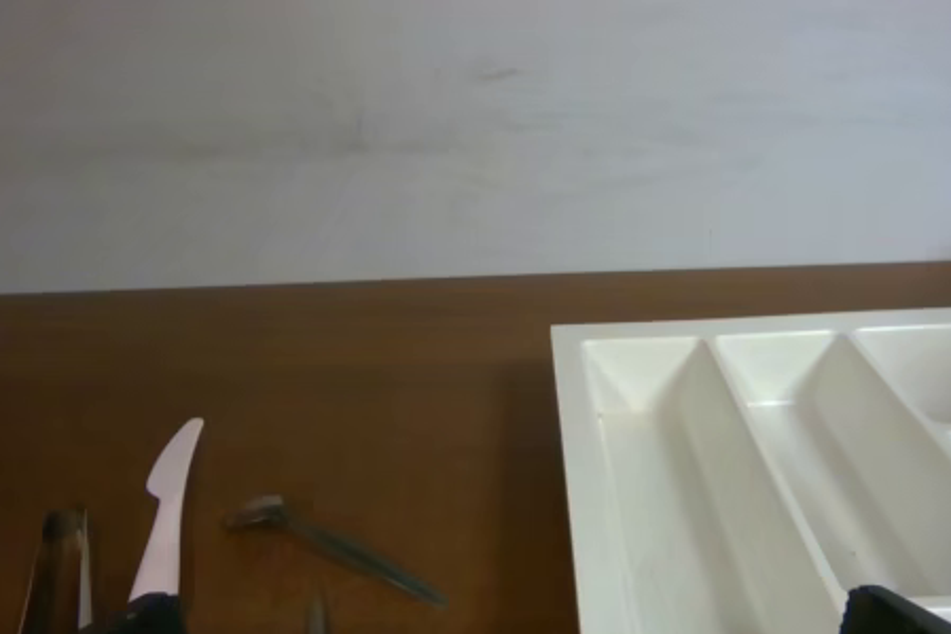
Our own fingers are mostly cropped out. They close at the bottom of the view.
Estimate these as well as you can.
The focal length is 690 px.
Distance from the claw tips to the shiny metal utensil @ (265, 512) is estimated at 30 centimeters.
From the hand's current position, the knife @ (157, 575) is to the left.
Looking down the gripper's axis, the fingertips are behind the knife @ (157, 575) by 18 centimeters.
